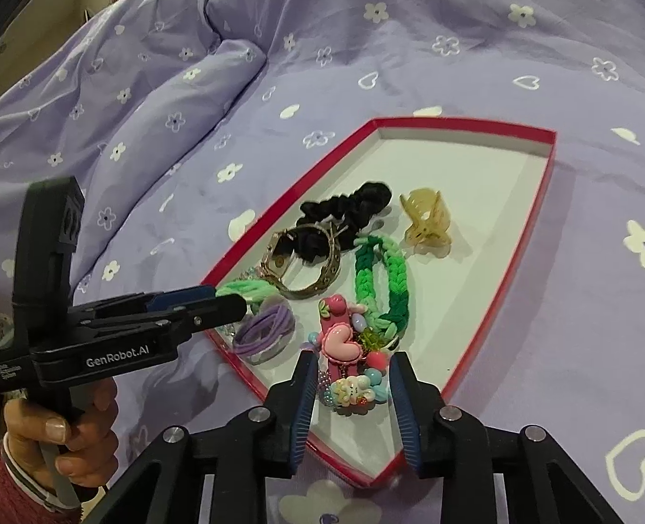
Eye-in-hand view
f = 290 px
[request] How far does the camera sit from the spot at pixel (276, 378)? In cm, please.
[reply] 17.2
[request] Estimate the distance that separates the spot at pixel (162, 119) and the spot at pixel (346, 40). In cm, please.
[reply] 40.6
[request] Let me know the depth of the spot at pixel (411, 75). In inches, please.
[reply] 13.6
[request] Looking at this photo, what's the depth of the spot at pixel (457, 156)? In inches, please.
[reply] 9.5
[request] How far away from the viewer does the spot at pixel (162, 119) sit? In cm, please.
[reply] 50.7
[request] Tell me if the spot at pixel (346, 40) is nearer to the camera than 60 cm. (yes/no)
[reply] Yes.
